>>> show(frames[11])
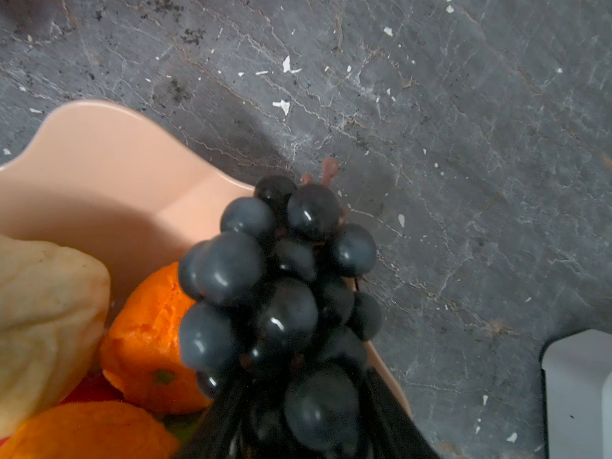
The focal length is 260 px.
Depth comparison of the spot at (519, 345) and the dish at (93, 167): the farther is the spot at (519, 345).
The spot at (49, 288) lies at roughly 9.0 centimeters from the camera.
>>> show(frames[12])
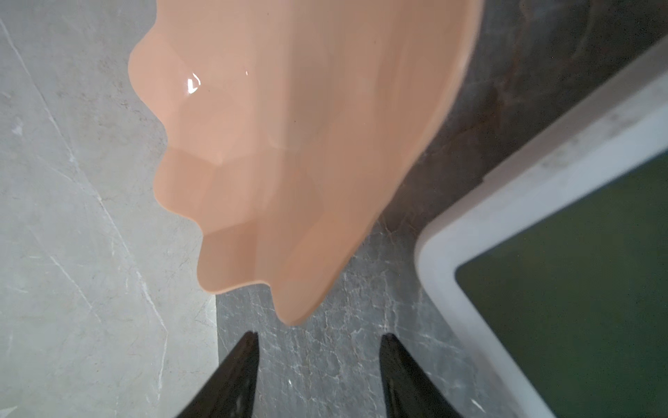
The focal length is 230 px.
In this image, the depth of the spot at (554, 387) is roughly 6.1 centimeters.
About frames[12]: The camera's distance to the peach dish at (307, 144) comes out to 16.7 centimeters.
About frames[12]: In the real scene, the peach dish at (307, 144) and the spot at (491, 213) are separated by 12.4 centimeters, point to point.
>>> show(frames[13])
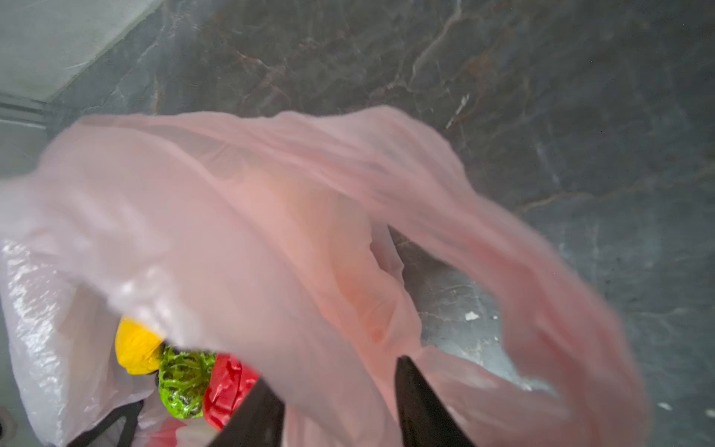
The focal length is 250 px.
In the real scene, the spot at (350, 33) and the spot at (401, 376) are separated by 17.7 centimeters, point to point.
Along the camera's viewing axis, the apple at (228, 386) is 15.6 centimeters out.
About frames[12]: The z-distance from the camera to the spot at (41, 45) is 19.6 centimeters.
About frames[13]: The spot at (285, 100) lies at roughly 18.6 centimeters from the camera.
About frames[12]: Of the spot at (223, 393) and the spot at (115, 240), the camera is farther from the spot at (115, 240).
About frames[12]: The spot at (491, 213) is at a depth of 6.6 centimeters.
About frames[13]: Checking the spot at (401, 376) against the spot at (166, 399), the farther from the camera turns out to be the spot at (166, 399).
